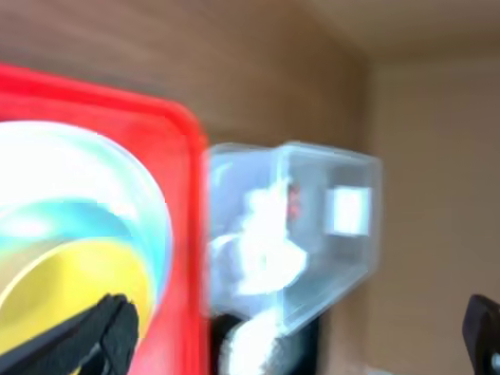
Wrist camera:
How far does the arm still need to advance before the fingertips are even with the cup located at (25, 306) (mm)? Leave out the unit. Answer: 36
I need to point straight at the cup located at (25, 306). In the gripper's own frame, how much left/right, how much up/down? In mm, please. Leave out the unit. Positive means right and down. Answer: [-115, 35]
